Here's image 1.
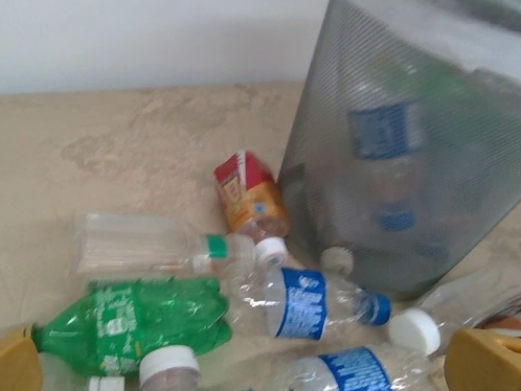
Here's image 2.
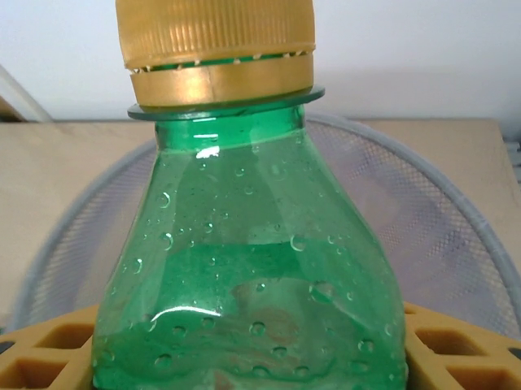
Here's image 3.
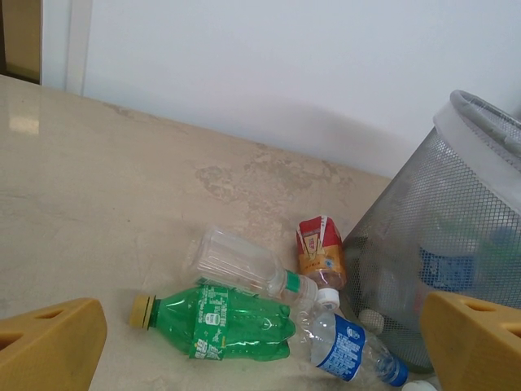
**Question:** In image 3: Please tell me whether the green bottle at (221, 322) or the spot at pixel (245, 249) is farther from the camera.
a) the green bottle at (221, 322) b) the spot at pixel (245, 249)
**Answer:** b

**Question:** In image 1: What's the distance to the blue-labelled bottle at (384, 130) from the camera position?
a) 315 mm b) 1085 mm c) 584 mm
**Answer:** a

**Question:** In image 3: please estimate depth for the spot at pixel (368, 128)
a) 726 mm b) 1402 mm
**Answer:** a

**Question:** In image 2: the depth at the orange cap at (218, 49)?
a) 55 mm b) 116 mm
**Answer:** a

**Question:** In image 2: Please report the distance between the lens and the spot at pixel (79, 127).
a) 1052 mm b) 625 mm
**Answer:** b

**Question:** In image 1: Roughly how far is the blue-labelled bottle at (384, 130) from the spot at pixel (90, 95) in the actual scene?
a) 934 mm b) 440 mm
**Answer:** b

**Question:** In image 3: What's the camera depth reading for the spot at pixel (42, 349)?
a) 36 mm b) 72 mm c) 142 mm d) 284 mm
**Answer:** b

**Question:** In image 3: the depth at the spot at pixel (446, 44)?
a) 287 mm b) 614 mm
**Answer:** b

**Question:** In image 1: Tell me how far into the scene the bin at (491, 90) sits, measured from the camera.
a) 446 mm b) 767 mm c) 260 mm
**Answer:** c

